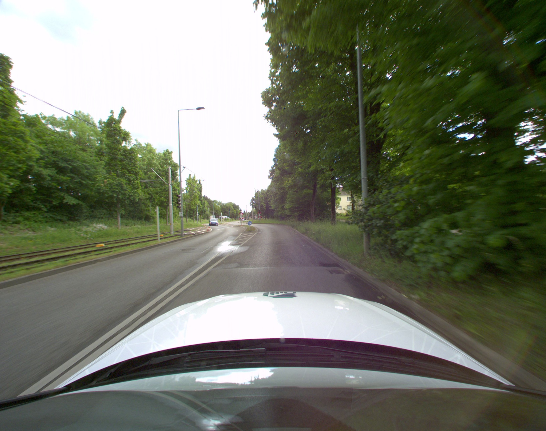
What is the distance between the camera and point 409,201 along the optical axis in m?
4.70

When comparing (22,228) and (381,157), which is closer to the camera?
(381,157)

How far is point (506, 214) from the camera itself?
3322mm

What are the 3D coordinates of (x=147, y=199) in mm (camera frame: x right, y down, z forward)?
(-21916, -2440, 34568)

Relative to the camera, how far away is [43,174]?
55.5 ft

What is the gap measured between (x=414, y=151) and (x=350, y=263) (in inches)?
123

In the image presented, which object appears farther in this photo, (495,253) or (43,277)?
(43,277)

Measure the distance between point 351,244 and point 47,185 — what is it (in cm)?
2549

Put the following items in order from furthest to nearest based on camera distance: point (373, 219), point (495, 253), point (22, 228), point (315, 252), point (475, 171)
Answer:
point (22, 228), point (315, 252), point (373, 219), point (475, 171), point (495, 253)

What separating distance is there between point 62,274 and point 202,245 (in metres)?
5.66

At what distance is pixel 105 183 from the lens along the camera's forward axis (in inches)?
785

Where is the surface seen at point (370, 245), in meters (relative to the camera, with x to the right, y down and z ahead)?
(2.93, 0.98, 6.41)

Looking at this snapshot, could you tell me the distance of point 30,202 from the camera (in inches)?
706

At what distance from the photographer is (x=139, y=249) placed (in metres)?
9.65

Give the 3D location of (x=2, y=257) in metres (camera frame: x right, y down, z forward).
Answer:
(-13.73, 2.14, 10.23)

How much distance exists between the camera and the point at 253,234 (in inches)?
653

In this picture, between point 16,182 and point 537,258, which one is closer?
point 537,258

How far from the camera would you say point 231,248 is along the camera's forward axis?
9.68 m

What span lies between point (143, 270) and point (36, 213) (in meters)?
21.8

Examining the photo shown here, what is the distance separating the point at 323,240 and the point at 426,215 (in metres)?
5.21

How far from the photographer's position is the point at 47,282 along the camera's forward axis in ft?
16.0

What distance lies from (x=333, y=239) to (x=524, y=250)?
238 inches

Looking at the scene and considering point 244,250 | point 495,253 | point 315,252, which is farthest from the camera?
point 244,250
